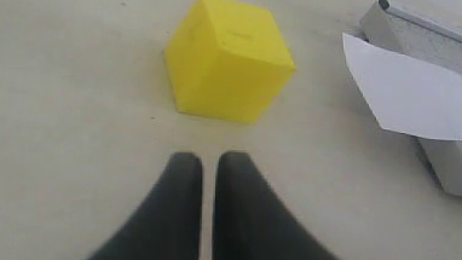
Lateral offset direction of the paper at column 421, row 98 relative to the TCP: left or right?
right
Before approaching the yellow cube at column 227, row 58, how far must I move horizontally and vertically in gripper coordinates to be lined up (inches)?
right: 0.6 in, down: 2.3 in
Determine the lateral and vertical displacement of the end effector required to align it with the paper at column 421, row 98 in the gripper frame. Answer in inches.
right: 7.4 in, down: 5.4 in
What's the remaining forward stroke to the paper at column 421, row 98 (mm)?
356 mm
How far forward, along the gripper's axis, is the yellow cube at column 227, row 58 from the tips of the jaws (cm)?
23.9 cm
